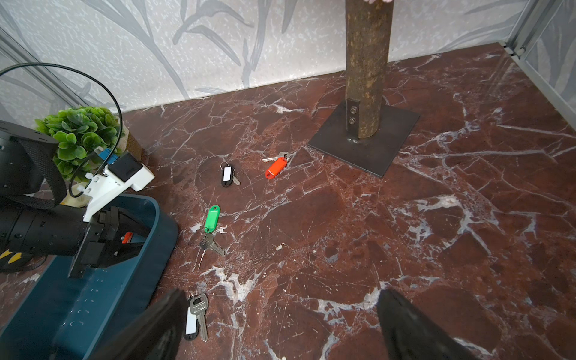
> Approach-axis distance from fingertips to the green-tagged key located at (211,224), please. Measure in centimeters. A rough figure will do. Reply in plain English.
Something like 22 centimeters.
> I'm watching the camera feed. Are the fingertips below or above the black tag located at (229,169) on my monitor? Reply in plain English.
The fingertips appear below the black tag located at (229,169) in the picture.
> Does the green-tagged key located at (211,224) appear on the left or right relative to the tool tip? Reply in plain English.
I'd say left.
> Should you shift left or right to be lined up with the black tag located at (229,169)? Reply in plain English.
Left!
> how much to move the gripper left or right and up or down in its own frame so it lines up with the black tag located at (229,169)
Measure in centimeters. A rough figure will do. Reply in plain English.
In the gripper's own frame, pointing the fingers straight at the black tag located at (229,169) calls for a shift of 11 centimeters to the left and 7 centimeters down.
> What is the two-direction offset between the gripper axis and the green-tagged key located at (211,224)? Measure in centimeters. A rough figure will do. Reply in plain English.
Move 12 centimeters to the left and 13 centimeters down.
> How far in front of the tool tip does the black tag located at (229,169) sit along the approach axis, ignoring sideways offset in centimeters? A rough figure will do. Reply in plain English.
Estimated 30 centimeters.
